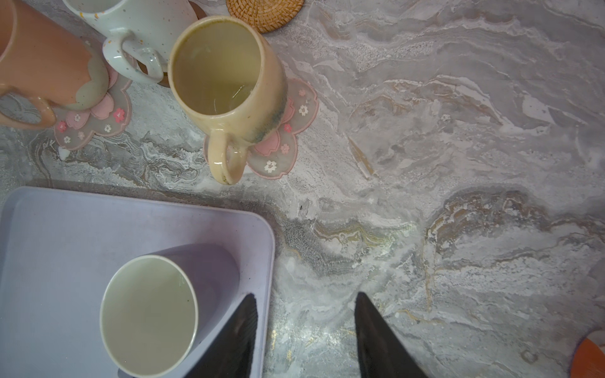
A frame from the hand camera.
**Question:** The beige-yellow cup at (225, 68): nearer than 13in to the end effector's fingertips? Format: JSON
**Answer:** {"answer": true}

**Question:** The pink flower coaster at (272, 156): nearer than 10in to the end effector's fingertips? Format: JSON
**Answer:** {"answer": true}

